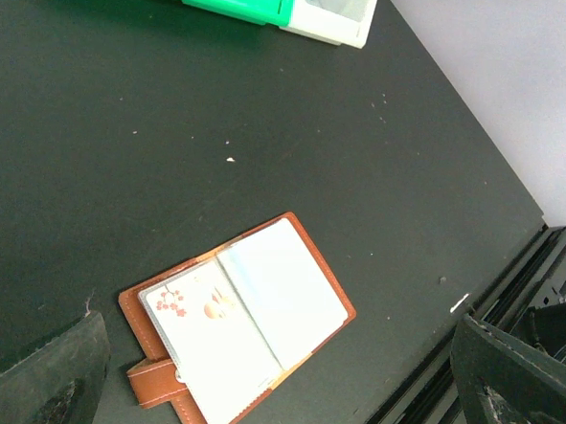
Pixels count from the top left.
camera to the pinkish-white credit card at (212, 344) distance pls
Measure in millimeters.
235 millimeters
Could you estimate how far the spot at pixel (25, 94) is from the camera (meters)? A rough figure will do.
0.25 meters
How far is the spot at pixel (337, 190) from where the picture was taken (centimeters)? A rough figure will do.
37 centimeters
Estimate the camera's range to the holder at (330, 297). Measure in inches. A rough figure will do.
12 inches
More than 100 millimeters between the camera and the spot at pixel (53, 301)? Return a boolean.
true
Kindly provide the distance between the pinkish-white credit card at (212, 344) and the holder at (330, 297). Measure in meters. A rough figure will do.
0.11 meters
